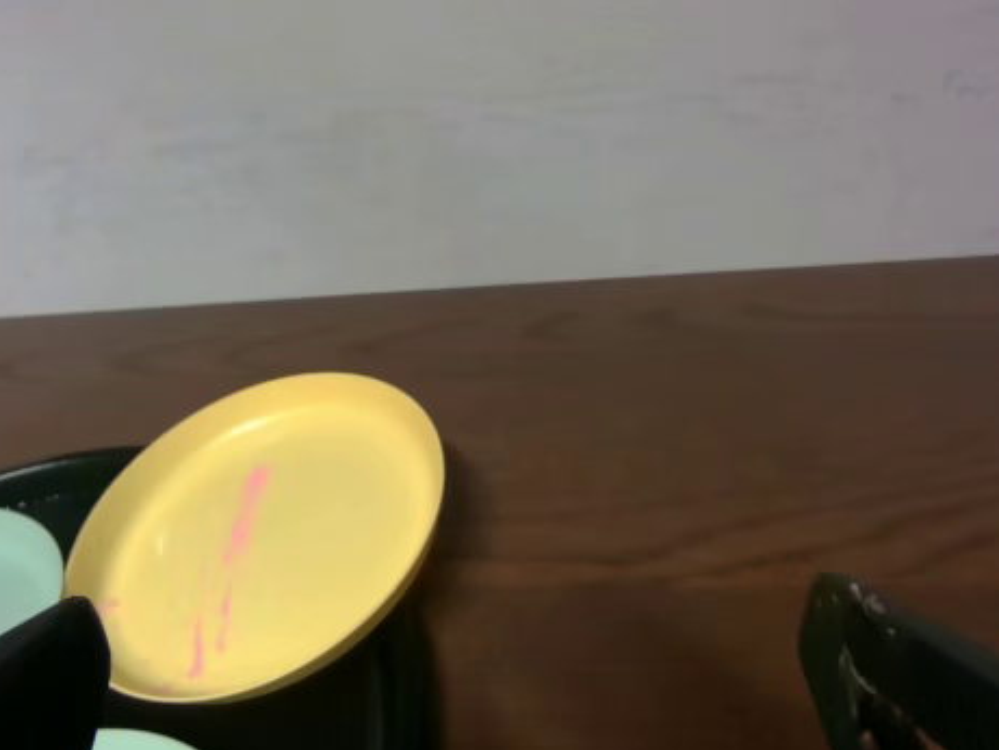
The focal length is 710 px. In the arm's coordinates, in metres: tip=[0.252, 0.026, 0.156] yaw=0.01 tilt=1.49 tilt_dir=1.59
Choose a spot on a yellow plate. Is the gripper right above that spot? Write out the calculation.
Yellow plate: at (267, 532)
Where the gripper would land: below the image
Gap right in the image: about -0.099 m
Gap up in the image: about 0.203 m
Image right, in the arm's axes = (cos(yaw), sin(yaw)) = (cos(0.01), sin(0.01)) = (1.000, 0.010)
Image up, in the arm's axes = (-sin(yaw), cos(yaw)) = (-0.010, 1.000)
Move = gap right * image right + gap up * image up = -0.099 * (1.000, 0.010) + 0.203 * (-0.010, 1.000) = (-0.101, 0.202) m
Goal = tip + move = (0.252, 0.026) + (-0.101, 0.202) = (0.151, 0.228) m
Length of the move = sqrt((-0.101)^2 + 0.202^2) = 0.226 m
Lined up (within 0.02 m)? 0.226 >= 0.02, so no
